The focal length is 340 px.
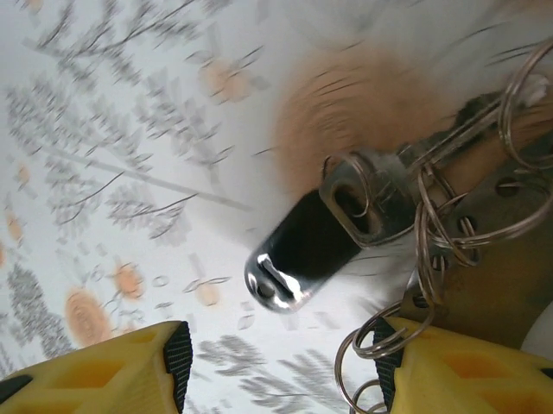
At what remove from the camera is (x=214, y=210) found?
4.62 inches

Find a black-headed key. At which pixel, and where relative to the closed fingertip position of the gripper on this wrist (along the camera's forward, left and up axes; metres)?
(298,250), offset (0.011, -0.005, 0.022)

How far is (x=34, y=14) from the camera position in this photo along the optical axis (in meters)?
0.144

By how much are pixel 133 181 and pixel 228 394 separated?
0.094m

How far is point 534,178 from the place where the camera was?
0.231ft

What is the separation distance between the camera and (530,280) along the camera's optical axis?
7.4 cm

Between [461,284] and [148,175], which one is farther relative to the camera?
[148,175]

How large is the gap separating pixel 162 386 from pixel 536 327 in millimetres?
85

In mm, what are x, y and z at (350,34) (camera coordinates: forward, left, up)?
(83, -18, 42)

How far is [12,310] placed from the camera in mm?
231

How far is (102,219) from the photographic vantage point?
15.3 centimetres

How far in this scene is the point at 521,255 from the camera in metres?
0.074

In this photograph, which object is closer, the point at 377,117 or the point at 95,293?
the point at 377,117

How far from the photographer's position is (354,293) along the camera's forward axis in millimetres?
98

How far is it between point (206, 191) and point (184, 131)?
2.2cm

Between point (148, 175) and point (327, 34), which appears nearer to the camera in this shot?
point (327, 34)

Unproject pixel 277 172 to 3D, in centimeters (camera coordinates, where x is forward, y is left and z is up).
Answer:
(10.1, 0.0, 1.0)
